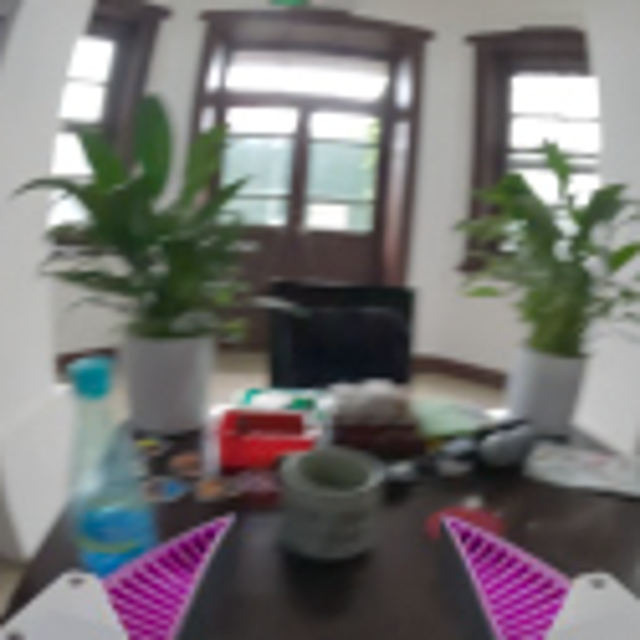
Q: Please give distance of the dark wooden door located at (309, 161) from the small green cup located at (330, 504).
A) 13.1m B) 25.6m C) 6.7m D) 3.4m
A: D)
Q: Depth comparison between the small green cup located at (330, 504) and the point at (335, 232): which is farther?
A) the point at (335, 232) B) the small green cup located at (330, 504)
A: A)
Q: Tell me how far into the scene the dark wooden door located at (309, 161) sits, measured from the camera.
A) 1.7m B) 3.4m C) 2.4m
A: B)
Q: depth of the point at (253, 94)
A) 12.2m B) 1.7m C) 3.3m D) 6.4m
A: C)
